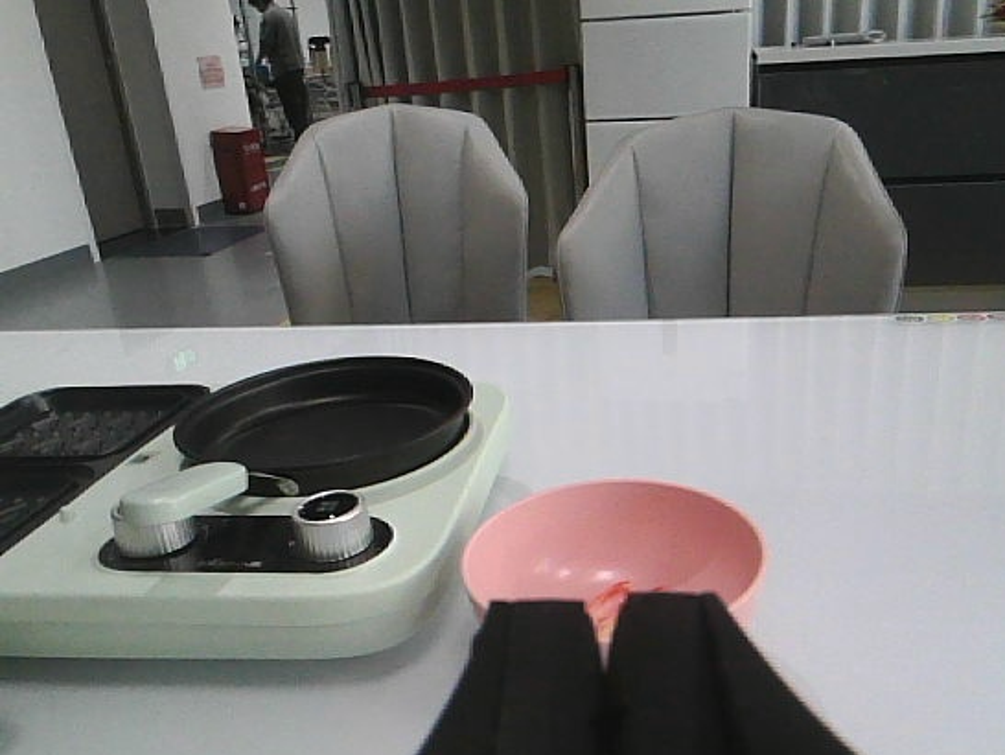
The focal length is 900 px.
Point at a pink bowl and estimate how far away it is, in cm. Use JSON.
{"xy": [566, 542], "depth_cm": 44.2}
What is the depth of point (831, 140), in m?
1.27
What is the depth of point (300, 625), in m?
0.38
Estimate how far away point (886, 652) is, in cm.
41.6
